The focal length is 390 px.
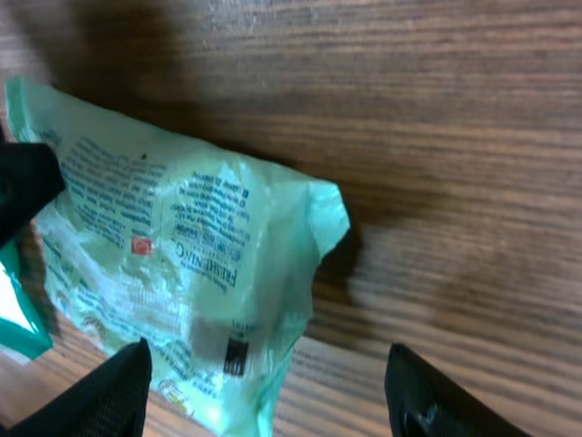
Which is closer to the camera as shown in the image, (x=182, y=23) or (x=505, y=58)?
(x=505, y=58)

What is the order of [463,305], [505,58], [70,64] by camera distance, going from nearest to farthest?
[505,58] → [463,305] → [70,64]

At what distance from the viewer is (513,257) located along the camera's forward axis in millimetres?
90

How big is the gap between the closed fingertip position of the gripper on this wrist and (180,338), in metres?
0.03

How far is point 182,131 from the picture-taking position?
11.6cm

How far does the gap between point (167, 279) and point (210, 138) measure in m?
0.04

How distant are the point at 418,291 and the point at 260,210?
0.05m

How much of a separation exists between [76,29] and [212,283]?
0.09 m

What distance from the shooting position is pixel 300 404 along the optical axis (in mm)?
140

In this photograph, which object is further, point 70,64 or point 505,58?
point 70,64

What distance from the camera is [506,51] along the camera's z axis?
0.08m

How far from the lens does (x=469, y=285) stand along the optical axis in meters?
0.10

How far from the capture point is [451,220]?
0.09 metres

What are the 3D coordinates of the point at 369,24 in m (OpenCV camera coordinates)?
(0.016, -0.041, 0.084)

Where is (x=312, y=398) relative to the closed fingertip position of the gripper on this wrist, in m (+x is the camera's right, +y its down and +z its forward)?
(0.013, 0.028, 0.041)

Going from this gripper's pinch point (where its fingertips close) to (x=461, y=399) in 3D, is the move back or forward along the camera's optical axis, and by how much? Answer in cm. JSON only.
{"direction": "back", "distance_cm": 2.7}

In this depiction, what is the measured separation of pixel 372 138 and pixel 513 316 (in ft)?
0.17

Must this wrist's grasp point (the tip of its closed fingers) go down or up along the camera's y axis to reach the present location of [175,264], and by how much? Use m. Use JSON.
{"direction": "up", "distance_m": 0.023}

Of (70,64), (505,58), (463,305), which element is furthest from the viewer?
(70,64)

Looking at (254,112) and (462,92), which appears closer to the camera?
(462,92)

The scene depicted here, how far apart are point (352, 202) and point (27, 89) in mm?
115

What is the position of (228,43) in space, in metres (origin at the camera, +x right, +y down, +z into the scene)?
(-0.016, -0.045, 0.099)

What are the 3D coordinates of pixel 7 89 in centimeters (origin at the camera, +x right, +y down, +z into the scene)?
(-10.1, -4.6, 13.3)

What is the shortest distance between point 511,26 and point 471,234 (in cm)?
4.3

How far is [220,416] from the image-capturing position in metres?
0.10

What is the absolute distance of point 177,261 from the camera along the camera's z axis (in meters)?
0.10

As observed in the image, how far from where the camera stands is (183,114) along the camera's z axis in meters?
0.11
